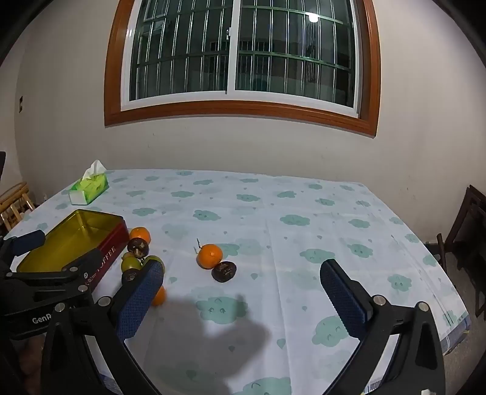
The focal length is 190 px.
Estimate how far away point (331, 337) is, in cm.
17.7
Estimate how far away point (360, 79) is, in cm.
69.1
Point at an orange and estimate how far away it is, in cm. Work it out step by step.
Position in the image: (210, 255)
Edges: (200, 249), (217, 263)
Size in pixels = √((217 − 200)² + (263 − 249)²) = 22 px
Real size ≈ 3.4 cm
Depth = focal length × real size ÷ size in pixels = 190 × 3.4 ÷ 22 = 29.4 cm
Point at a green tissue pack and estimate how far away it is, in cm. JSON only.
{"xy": [93, 183], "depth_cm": 46.6}
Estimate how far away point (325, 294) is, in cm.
24.2
